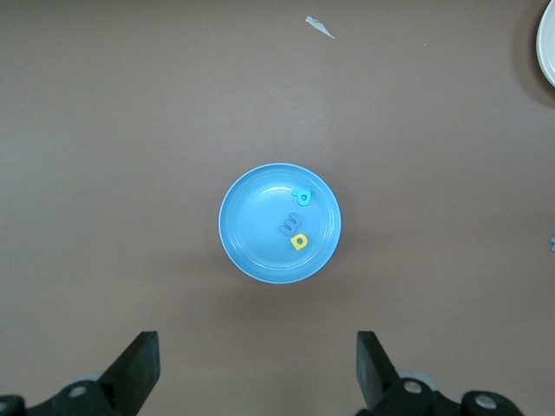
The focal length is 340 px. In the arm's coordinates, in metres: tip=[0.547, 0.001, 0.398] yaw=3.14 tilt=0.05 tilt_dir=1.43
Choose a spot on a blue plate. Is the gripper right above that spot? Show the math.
Blue plate: pixel (280, 216)
Where the gripper would land: (275, 215)
Gap right in the image ≈ 0.008 m
Gap up in the image ≈ -0.002 m
Image right, in the arm's axes = (cos(yaw), sin(yaw)) = (cos(3.14), sin(3.14)) = (-1.000, 0.002)
Image up, in the arm's axes = (-sin(yaw), cos(yaw)) = (-0.002, -1.000)
Move = gap right × image right + gap up × image up = 0.008 × (-1.000, 0.002) + (-0.002) × (-0.002, -1.000) = (-0.008, 0.002) m
Target = tip + move = (0.547, 0.001) + (-0.008, 0.002) = (0.539, 0.003) m
Distance to move = √((-0.008)² + 0.002²) = 0.008 m
Lined up (within 0.02 m)? 0.008 < 0.02, so yes
